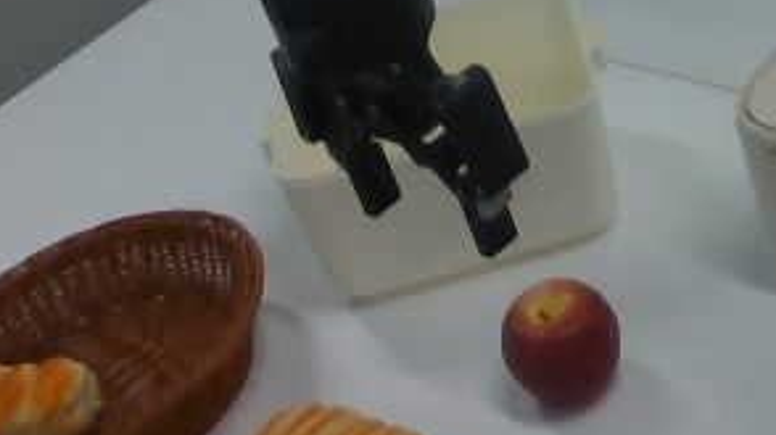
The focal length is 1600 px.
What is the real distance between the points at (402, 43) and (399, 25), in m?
0.009
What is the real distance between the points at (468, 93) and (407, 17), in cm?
4.6
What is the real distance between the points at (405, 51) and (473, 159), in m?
0.059
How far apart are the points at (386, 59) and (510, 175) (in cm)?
7.9
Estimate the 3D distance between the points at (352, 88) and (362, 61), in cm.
5.0
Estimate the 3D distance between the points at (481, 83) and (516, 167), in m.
0.046
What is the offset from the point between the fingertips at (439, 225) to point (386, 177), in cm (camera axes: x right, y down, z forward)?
-3.1, -2.2, 2.6
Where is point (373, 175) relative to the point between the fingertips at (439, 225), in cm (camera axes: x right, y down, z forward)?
-3.7, -2.4, 1.9
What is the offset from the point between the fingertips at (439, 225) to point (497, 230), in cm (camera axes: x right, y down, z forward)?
3.3, -0.3, -4.9
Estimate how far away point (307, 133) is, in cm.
83.2
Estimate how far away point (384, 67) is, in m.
0.733
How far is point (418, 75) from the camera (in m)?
0.744
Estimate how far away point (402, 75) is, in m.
0.740
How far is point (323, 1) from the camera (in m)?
0.712
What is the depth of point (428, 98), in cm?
74.5
